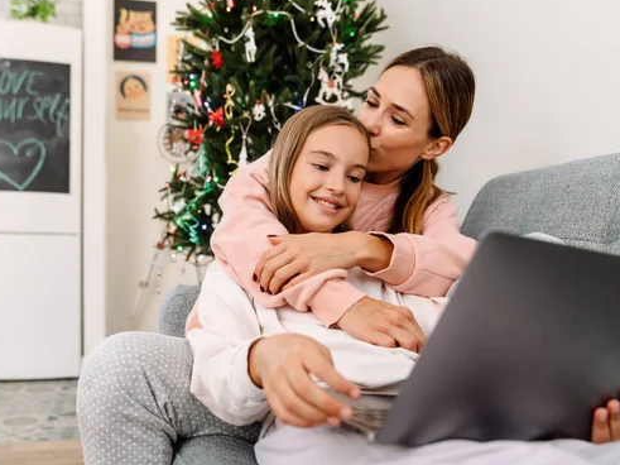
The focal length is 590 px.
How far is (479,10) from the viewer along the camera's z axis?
6.81 feet

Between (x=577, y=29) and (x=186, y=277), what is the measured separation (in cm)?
288

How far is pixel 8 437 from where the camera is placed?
2436mm

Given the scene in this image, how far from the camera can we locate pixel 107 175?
375 centimetres

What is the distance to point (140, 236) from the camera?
150 inches

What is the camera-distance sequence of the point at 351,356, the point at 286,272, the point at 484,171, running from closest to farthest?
the point at 351,356 < the point at 286,272 < the point at 484,171

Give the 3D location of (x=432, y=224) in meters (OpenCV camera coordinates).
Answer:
(0.26, -0.02, 1.25)

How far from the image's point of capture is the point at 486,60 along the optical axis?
201 cm

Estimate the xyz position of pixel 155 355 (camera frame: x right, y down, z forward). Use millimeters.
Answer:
(-235, 188, 898)

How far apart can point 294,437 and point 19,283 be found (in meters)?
2.99

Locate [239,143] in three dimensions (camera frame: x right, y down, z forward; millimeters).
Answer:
(-280, -352, 2333)

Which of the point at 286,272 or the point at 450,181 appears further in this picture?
the point at 450,181

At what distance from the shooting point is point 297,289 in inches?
36.4

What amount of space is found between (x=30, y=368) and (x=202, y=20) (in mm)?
2228

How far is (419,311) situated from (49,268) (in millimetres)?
2796

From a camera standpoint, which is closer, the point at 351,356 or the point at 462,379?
the point at 462,379

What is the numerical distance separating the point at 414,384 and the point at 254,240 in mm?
522

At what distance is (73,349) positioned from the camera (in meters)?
3.37

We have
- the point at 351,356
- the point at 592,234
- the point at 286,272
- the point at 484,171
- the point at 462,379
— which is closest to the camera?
the point at 462,379

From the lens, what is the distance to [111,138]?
3.74 metres

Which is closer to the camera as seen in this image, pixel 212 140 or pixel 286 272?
pixel 286 272

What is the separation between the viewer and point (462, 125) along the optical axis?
136cm

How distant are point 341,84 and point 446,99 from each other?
3.57 feet
